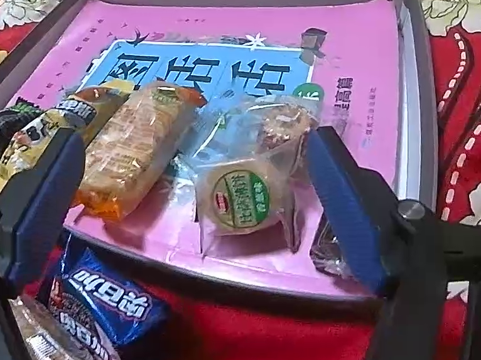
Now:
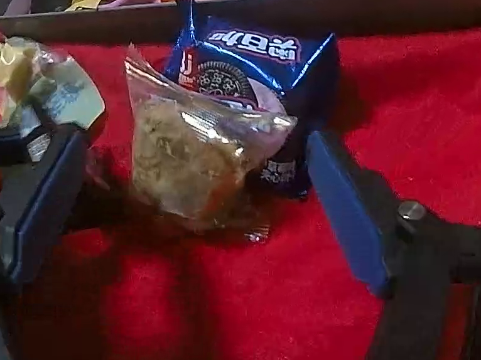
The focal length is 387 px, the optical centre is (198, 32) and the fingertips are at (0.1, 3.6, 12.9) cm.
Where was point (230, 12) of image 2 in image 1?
[104, 252]
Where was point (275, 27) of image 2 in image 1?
[140, 277]
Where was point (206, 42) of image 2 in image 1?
[70, 279]
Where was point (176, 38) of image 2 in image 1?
[53, 262]
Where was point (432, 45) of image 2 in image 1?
[284, 331]
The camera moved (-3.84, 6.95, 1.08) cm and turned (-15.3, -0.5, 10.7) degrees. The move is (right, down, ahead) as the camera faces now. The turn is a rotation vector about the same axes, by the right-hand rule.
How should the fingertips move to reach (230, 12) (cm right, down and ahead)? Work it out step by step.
In image 1: (104, 252)
Lens distortion: too large to triangulate
Depth ≈ 15.6 cm
Right of the camera = (x − centre x) × depth ÷ focal length = (230 − 198) × 15.6 ÷ 387 = 1.3 cm
Down from the camera = (y − centre y) × depth ÷ focal length = (12 − 32) × 15.6 ÷ 387 = -0.8 cm
From the fingertips = (right, down, depth) − fingertips = (1.3, -0.8, 15.6) − (0.1, 3.6, 12.9) = (1.2, -4.4, 2.7) cm
Between the fingers? no
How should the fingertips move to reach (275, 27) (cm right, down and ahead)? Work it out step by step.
In image 1: (140, 277)
Lens distortion: too large to triangulate
Depth ≈ 15.5 cm
Right of the camera = (x − centre x) × depth ÷ focal length = (275 − 198) × 15.5 ÷ 387 = 3.1 cm
Down from the camera = (y − centre y) × depth ÷ focal length = (27 − 32) × 15.5 ÷ 387 = -0.2 cm
From the fingertips = (right, down, depth) − fingertips = (3.1, -0.2, 15.5) − (0.1, 3.6, 12.9) = (3.0, -3.8, 2.6) cm
Between the fingers? no
